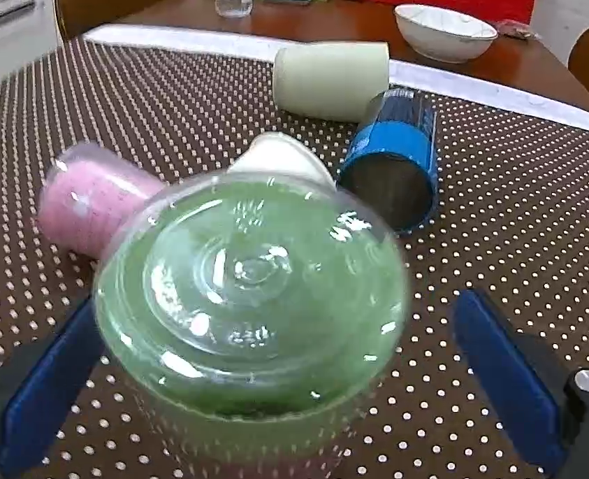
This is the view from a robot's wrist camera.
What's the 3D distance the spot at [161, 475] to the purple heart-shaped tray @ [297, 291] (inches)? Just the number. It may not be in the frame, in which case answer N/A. N/A
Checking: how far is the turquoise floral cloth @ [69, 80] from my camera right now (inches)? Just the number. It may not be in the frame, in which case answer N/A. N/A
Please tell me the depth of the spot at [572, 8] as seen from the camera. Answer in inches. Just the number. 34.9
